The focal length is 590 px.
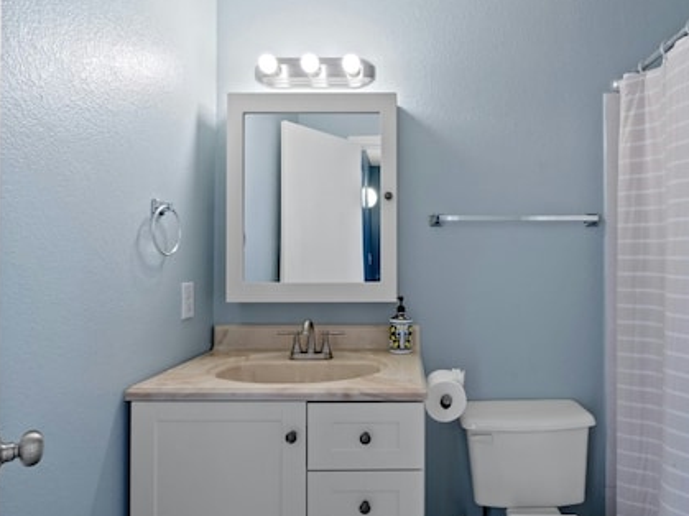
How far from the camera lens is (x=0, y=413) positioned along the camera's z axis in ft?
3.79

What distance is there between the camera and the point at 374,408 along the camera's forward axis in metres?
1.56

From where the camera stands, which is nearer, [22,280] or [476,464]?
[22,280]

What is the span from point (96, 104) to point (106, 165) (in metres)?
0.14

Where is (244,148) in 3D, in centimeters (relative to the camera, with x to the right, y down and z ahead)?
(-35, -39, 219)

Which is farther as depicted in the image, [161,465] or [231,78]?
[231,78]

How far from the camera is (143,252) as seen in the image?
1718mm

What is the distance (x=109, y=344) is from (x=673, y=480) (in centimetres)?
155

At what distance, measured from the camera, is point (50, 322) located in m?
1.30

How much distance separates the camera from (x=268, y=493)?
158cm

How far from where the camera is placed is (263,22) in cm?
226

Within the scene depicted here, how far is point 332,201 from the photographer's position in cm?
214

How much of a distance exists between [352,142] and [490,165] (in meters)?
0.52

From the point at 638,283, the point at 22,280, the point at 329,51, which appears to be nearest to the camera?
the point at 22,280

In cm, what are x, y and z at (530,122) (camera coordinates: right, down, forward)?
(69, -50, 214)

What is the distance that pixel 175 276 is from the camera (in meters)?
1.94

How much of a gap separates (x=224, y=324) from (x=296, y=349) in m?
0.32

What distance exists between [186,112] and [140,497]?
1169 millimetres

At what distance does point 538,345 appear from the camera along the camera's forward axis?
6.96 ft

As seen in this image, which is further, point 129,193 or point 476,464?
point 476,464

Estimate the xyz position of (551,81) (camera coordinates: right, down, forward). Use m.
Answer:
(0.77, -0.66, 2.13)

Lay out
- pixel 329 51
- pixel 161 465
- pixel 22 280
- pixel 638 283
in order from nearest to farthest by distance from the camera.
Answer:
pixel 22 280 → pixel 161 465 → pixel 638 283 → pixel 329 51

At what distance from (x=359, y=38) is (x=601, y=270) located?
49.0 inches
